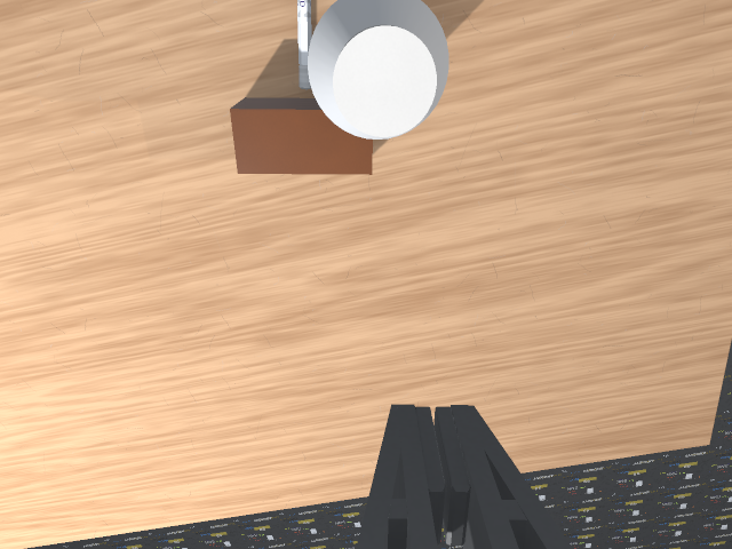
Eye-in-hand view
**Question:** Identify the one closer to the camera: the bottle seen at (378, 65) or the block seen at (294, 140).
**Answer:** bottle

**Question:** camera to point (729, 453) longer than camera to point (333, 135)? Reply YES or NO.
**Answer:** YES.

**Question:** Tell me how far it is between the bottle seen at (378, 65) and the block seen at (294, 140). In centimetres, please. Leave out the unit.
**Answer:** 13.0

**Question:** distance camera point (597, 45)
In centimetres, please. Leave out the unit.
**Answer:** 26.9

**Question:** What's the additional depth of point (245, 480) compared with point (534, 340)? In centimetres, please. Leave out the unit.
**Answer:** 7.6

**Question:** From the camera's point of view, is point (719, 415) more than 300 centimetres away? Reply YES or NO.
**Answer:** NO.

**Question:** Find the depth of point (418, 90). In centimetres, please. Leave out the unit.
**Answer:** 13.6

**Question:** Please compute the straight-line distance between point (333, 135) and point (719, 415). In centimetres, please. Leave out the unit.
**Answer:** 177.4

